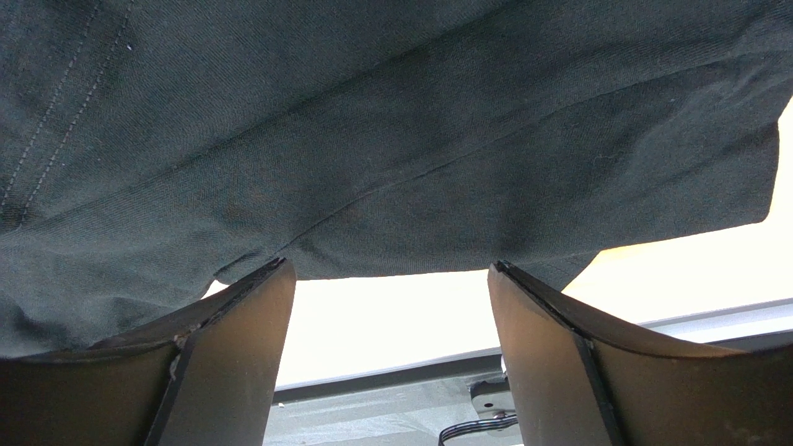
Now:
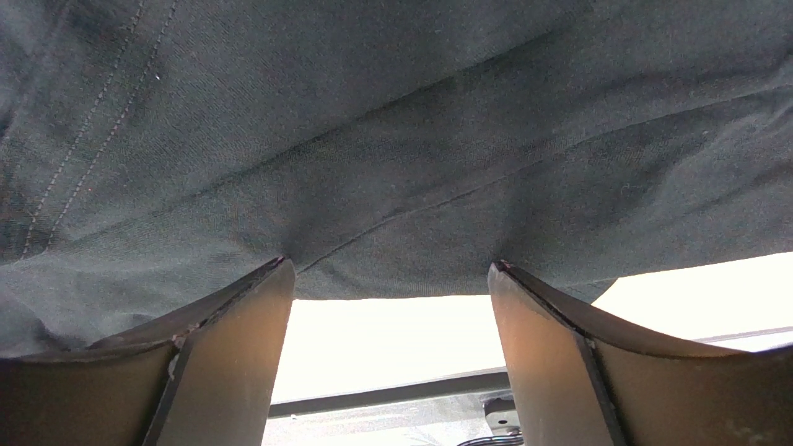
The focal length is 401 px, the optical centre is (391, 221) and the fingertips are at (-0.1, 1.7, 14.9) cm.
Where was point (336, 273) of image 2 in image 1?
[315, 250]
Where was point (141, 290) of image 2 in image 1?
[121, 272]
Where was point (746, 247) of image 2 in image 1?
[717, 218]
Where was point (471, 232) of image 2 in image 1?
[448, 206]
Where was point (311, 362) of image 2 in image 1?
[298, 347]
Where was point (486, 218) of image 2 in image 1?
[462, 191]
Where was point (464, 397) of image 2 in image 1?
[451, 381]
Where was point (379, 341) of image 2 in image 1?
[364, 324]
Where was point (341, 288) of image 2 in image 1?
[322, 267]
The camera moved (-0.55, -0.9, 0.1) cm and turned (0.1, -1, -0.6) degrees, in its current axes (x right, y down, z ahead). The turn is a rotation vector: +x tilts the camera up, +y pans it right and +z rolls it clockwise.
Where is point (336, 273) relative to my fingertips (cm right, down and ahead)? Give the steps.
Match in image 1: (315, 250)
Lens distortion: small
Corrected for the turn = (315, 250) rotated by (-0.1, 1, 0.6) degrees = (322, 250)
Parallax in y = 250 - 273 = -23 px
Pixels from centre = 250 - 221 = 29 px
Depth = (focal length * move down - pixels from centre * move ahead) / parallax = (401 * (-0.9) - 29 * 0.1) / (-23) = (-360.9 - 2.9) / (-23) = -363.8 / (-23) = 15.8 cm
Right of the camera = (x - centre x) * depth / focal length = (336 - 391) * 15.8 / 401 = -2.2 cm
Down from the camera = (y - centre y) * depth / focal length = (273 - 221) * 15.8 / 401 = 2.0 cm
Offset = (right, down, depth) - fingertips = (-2.2, 2.0, 15.8) - (-0.1, 1.7, 14.9) = (-2.1, 0.3, 0.9) cm
Between the fingers? maybe
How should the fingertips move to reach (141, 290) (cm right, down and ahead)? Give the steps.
Match in image 1: (121, 272)
Lens distortion: small
Corrected for the turn = (121, 272) rotated by (-0.1, 1, 0.6) degrees = (130, 269)
Parallax in y = 269 - 290 = -21 px
Pixels from centre = 269 - 221 = 48 px
Depth = (focal length * move down - pixels from centre * move ahead) / parallax = (401 * (-0.9) - 48 * 0.1) / (-21) = (-360.9 - 4.8) / (-21) = -365.7 / (-21) = 17.4 cm
Right of the camera: about -11.0 cm
Down from the camera: about 3.0 cm
Offset = (right, down, depth) - fingertips = (-11.0, 3.0, 17.4) - (-0.1, 1.7, 14.9) = (-10.9, 1.3, 2.5) cm
Between the fingers? no
